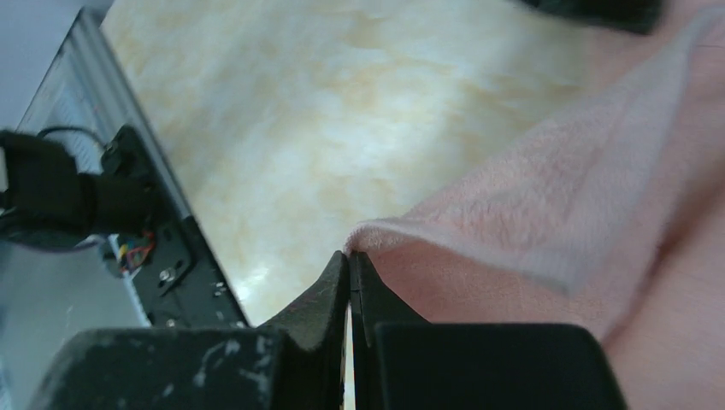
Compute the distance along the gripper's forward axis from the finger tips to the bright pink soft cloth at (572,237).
38 millimeters
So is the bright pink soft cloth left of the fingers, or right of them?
right
